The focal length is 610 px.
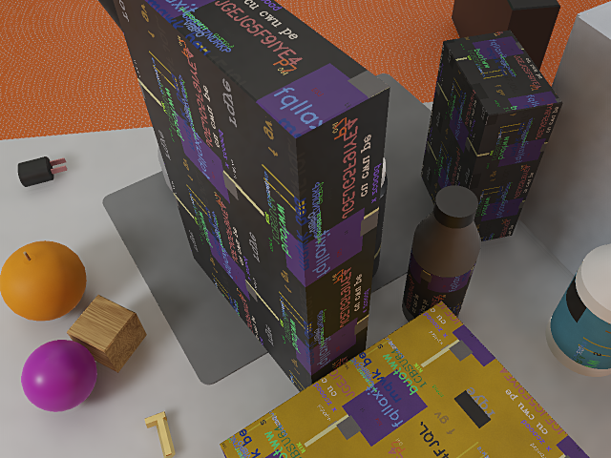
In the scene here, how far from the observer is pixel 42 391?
1.534ft

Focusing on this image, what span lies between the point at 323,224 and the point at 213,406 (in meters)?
0.254

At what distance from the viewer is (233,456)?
418mm

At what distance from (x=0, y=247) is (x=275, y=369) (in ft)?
1.026

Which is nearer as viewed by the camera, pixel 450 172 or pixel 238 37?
pixel 238 37

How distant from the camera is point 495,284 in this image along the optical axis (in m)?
0.567

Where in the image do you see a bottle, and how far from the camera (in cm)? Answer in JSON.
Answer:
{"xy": [443, 254], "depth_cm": 45.3}

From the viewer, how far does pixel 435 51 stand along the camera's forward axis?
227.5 centimetres

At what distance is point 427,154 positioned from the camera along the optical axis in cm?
61.5

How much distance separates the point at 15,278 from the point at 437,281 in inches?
13.76

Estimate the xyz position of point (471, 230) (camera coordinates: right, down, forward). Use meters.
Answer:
(0.122, 0.001, 0.448)

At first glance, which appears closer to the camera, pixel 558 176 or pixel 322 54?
pixel 322 54

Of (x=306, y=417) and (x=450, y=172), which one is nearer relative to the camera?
(x=306, y=417)

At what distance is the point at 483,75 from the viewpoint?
0.486 m

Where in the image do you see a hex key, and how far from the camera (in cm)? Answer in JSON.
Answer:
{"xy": [162, 432], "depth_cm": 48.5}

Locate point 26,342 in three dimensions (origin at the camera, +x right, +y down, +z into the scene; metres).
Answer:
(-0.251, 0.102, 0.547)

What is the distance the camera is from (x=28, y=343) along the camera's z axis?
0.546 m

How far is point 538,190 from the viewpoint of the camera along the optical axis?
0.564 meters

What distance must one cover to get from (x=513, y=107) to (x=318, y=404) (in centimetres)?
26.5
